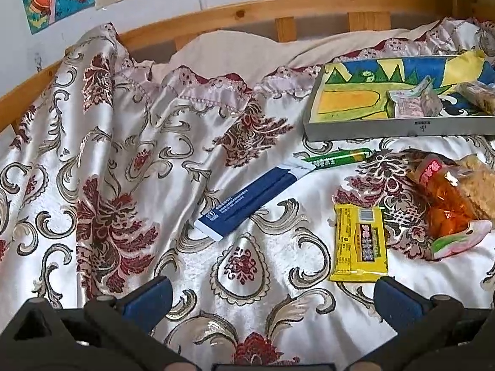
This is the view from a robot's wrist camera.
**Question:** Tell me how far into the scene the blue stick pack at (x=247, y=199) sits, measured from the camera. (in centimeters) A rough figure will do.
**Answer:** about 37 centimeters

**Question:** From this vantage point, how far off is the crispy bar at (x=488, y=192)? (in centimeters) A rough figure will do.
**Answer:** about 31 centimeters

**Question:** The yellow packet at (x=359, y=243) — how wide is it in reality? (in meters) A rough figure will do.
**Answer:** about 0.05 meters

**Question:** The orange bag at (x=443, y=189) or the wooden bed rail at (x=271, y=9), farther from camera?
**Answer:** the wooden bed rail

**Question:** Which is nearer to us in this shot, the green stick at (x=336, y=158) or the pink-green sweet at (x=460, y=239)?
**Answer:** the pink-green sweet

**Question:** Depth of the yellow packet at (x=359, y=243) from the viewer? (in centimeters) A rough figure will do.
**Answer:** about 30 centimeters

